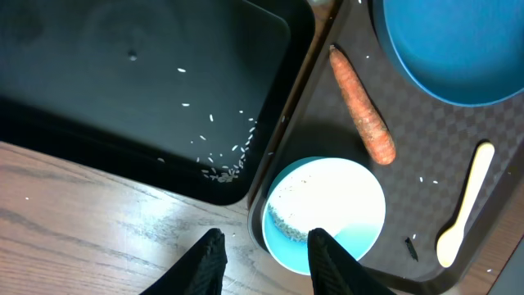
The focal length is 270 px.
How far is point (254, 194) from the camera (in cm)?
28.1
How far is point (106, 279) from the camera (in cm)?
27.8
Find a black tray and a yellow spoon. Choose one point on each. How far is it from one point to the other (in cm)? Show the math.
Black tray: pixel (439, 130), depth: about 29.8 cm
Yellow spoon: pixel (450, 240), depth: about 32.8 cm
Gap in the image plane: about 13.9 cm
Depth gap = 32.8 - 29.8 = 3.0 cm
Straight-line distance = sqrt(gap in the image plane^2 + depth gap^2) = sqrt(13.9^2 + 3.0^2) = 14.2 cm
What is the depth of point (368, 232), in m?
0.266
